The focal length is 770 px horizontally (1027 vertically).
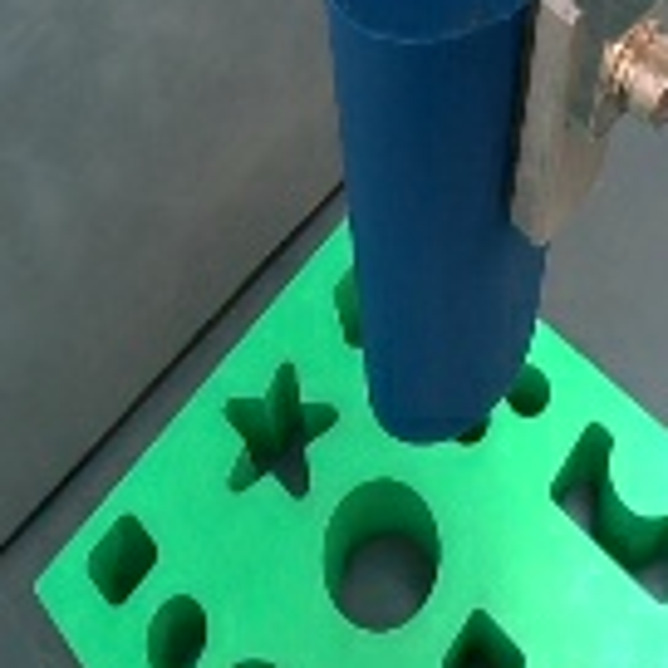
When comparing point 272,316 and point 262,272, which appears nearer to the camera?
point 272,316

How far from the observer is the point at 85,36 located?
0.41 m

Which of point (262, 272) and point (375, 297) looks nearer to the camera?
point (375, 297)

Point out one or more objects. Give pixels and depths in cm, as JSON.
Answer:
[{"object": "tall smooth blue peg", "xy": [444, 125], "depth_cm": 11.6}, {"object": "green block", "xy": [169, 596], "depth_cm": 35.6}]

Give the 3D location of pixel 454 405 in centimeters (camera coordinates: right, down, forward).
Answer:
(2.7, 1.2, 17.1)

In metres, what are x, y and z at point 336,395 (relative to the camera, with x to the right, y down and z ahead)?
(0.002, 0.022, 0.385)

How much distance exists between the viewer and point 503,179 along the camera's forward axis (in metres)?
0.13

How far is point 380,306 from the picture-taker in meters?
0.15

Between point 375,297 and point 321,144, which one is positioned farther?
point 321,144

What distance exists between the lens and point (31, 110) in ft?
1.31

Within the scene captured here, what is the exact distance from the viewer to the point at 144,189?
439 millimetres

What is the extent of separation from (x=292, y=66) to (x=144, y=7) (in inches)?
3.68

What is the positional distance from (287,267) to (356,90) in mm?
364

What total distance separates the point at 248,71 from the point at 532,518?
10.08 inches

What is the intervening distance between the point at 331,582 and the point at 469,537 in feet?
0.22

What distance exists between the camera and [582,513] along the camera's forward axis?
38.8cm

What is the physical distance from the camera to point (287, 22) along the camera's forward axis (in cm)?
46.8

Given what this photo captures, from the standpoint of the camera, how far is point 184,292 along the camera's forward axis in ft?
1.51
